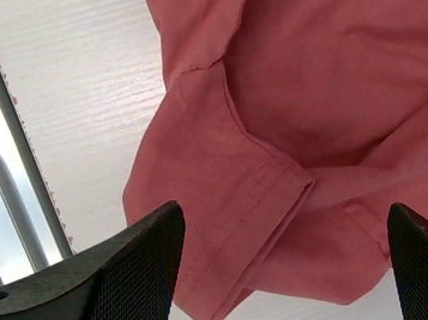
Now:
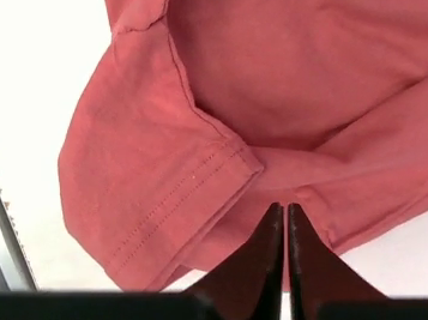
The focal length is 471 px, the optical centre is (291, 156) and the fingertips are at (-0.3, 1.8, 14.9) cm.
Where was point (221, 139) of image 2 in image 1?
[272, 158]
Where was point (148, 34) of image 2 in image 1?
[209, 72]
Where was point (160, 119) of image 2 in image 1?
[214, 149]
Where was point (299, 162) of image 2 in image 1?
[345, 175]
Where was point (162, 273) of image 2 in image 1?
[229, 296]
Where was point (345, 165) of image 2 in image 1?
[389, 174]
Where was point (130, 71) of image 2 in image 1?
[192, 106]
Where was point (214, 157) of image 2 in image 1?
[267, 177]
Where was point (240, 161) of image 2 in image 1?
[292, 175]
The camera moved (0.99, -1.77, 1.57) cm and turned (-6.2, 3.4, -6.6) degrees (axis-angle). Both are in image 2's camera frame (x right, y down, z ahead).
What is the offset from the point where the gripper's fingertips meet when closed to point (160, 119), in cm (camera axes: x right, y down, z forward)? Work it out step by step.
In image 1: (214, 149)
Lens distortion: small
With the camera's turn undone = (214, 149) rotated by (6.2, -3.4, 6.6) degrees = (189, 87)
Shift in y = 87 - 119 = -32 px
Pixels from centre = 87 - 156 = -69 px
Depth = (focal length * move down - pixels from centre * move ahead) / shift = (471 * (-1.77) - (-69) * 1.57) / (-32) = (-833.67 - (-108.33)) / (-32) = -725.34 / (-32) = 22.7 cm
Right of the camera = (x - centre x) * depth / focal length = (160 - 291) * 22.7 / 471 = -6.3 cm
Down from the camera = (y - centre y) * depth / focal length = (119 - 156) * 22.7 / 471 = -1.8 cm
From the fingertips = (right, down, depth) - fingertips = (-6.3, -1.8, 22.7) - (-0.3, 1.8, 14.9) = (-6.0, -3.6, 7.8) cm
Between the fingers? no
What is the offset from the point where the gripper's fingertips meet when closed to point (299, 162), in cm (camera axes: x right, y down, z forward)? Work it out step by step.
In image 1: (345, 175)
Lens distortion: small
With the camera's turn undone = (345, 175) rotated by (6.2, -3.4, 6.6) degrees = (317, 129)
Shift in y = 129 - 162 = -33 px
Pixels from centre = 129 - 156 = -27 px
Depth = (focal length * move down - pixels from centre * move ahead) / shift = (471 * (-1.77) - (-27) * 1.57) / (-33) = (-833.67 - (-42.39)) / (-33) = -791.28 / (-33) = 24.0 cm
Right of the camera = (x - centre x) * depth / focal length = (299 - 291) * 24.0 / 471 = 0.4 cm
Down from the camera = (y - centre y) * depth / focal length = (162 - 156) * 24.0 / 471 = 0.3 cm
From the fingertips = (right, down, depth) - fingertips = (0.4, 0.3, 24.0) - (-0.3, 1.8, 14.9) = (0.7, -1.5, 9.1) cm
Between the fingers? no
